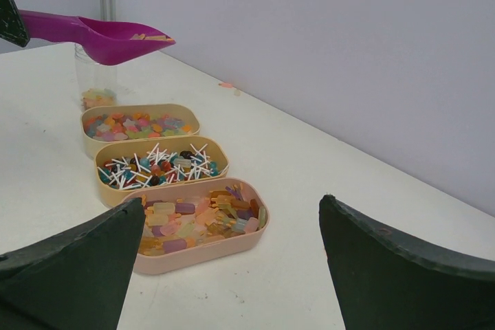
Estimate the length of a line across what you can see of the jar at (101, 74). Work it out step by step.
Real span ≈ 6.5 cm
Edges: (77, 77), (116, 73)
Span in the image = √((116 - 77)² + (77 - 73)²) = 39 px
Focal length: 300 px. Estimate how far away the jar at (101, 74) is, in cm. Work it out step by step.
Depth = focal length × real span / span in the image = 300 × 6.5 / 39 = 50.0 cm
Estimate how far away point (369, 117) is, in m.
0.626
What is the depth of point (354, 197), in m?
0.533
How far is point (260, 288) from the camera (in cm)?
36.0
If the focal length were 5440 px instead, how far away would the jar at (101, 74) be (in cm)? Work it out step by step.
Depth = focal length × real span / span in the image = 5440 × 6.5 / 39 = 906.7 cm
